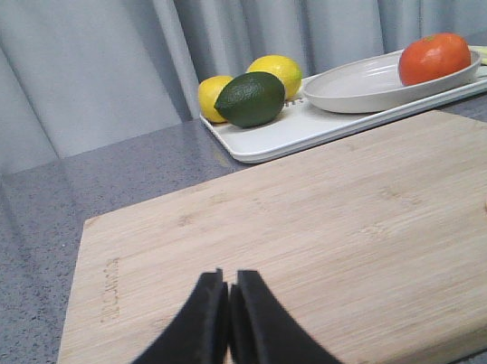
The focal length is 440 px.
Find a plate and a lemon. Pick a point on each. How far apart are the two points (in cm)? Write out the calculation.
Plate: at (364, 86), depth ≈ 60.0 cm
Lemon: at (211, 88), depth ≈ 58.1 cm
Offset in the image plane ≈ 20.5 cm
Depth offset = 60.0 - 58.1 = 1.9 cm
Distance = sqrt(offset in the image plane^2 + depth offset^2) = sqrt(20.5^2 + 1.9^2) = 20.6 cm
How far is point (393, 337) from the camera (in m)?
0.18
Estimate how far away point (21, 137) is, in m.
0.64
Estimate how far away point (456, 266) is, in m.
0.21
